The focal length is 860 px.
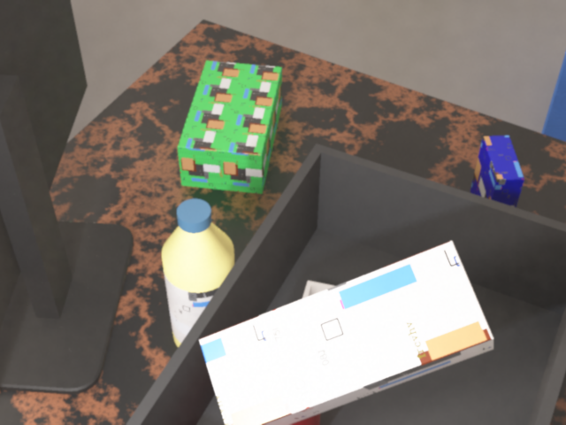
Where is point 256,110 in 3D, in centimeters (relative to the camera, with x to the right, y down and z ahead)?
(-3.1, -12.2, 103.0)

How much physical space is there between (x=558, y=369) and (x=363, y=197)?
0.932ft

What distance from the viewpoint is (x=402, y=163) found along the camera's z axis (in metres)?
1.061

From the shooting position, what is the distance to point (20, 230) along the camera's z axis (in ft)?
2.577

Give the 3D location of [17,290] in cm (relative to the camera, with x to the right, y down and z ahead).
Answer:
(-28.2, 8.3, 90.7)

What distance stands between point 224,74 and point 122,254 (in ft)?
0.907

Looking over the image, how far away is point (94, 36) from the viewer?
7.486ft

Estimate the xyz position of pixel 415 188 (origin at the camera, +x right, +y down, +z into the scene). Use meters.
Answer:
(0.134, -0.025, 0.871)

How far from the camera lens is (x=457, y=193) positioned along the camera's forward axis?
0.857m

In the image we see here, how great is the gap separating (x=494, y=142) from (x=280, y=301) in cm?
29.6

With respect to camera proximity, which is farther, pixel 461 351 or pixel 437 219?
pixel 437 219

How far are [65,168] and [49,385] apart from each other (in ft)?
1.038

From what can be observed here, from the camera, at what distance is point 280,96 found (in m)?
1.111

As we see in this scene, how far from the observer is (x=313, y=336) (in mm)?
655

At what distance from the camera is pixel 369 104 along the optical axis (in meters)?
1.138

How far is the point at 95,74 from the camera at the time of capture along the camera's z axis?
2.169 m

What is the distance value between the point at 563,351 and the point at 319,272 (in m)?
0.291

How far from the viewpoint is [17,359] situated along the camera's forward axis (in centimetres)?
84.8

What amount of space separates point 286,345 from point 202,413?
0.637 ft
